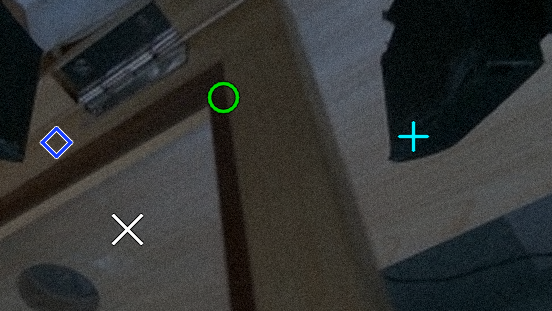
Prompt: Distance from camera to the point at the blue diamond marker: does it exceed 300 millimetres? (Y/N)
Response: N

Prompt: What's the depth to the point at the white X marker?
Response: Close to 269 millimetres.

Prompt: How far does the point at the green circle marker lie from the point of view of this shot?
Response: Around 111 millimetres.

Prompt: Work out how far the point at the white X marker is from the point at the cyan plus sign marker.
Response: That's roughly 212 millimetres.

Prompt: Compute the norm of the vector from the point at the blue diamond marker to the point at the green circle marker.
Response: Roughly 61 millimetres.

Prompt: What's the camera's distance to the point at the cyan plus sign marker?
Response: It's roughly 91 millimetres from the lens.

